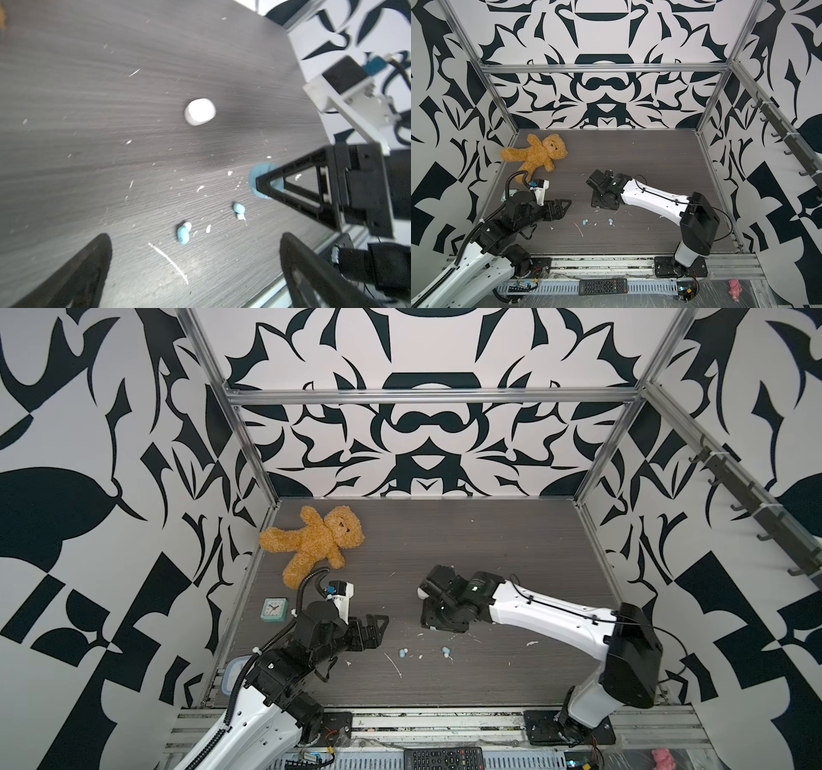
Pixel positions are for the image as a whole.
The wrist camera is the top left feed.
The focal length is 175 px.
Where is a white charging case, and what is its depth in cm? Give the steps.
Pixel: (199, 111)
Endpoints: (195, 99), (204, 123)
Span in pixels = sqrt((204 - 195)**2 + (123 - 99)**2) = 26 px
True span ~ 4.4 cm
Distance = focal length * true span / span in pixels = 175 * 4.4 / 26 = 29.6 cm
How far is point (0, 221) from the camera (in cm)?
17.0
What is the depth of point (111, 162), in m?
0.237
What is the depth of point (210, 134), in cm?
34.3
